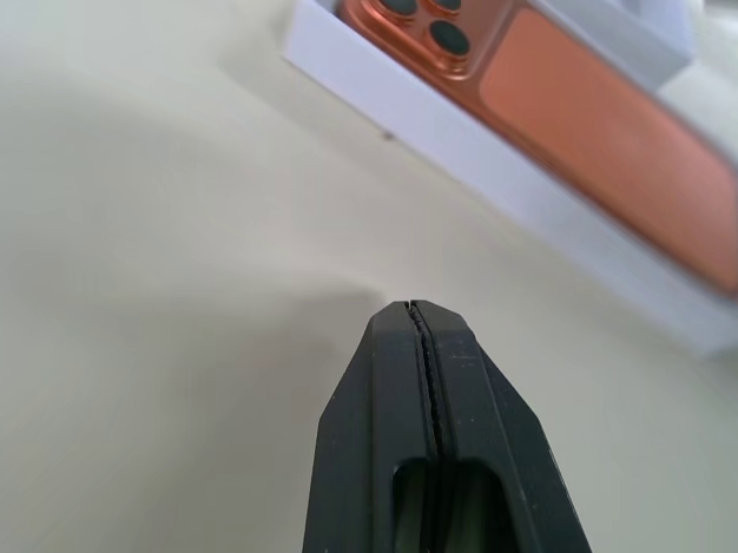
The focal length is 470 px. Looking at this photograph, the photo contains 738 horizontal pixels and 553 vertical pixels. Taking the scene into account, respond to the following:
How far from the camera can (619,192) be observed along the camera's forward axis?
139mm

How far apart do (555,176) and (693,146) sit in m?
0.088

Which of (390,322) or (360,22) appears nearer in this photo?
(390,322)

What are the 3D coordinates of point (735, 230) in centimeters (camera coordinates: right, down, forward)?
(12.8, -1.6, 16.1)

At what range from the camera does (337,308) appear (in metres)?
0.104

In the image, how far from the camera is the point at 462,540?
0.201 feet

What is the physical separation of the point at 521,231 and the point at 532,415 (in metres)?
0.085

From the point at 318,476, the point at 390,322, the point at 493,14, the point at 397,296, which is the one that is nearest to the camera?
the point at 318,476

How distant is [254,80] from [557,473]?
114 mm

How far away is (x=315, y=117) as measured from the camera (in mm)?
126

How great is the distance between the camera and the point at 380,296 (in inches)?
4.33

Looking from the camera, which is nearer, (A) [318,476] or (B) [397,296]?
(A) [318,476]

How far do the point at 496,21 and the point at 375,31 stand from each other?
52 millimetres

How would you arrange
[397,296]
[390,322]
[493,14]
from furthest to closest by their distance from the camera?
1. [493,14]
2. [397,296]
3. [390,322]

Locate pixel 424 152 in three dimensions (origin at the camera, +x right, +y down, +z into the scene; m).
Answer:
(0.016, -0.036, 0.135)

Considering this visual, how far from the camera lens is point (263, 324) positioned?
0.313ft

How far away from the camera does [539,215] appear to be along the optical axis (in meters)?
0.137

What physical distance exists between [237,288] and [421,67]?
0.076m

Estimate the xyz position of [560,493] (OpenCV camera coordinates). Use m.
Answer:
(0.023, 0.026, 0.055)

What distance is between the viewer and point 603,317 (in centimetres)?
13.6

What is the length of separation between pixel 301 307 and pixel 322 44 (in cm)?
7.2

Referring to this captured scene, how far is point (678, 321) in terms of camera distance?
0.144 metres

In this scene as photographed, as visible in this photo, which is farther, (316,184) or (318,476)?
(316,184)
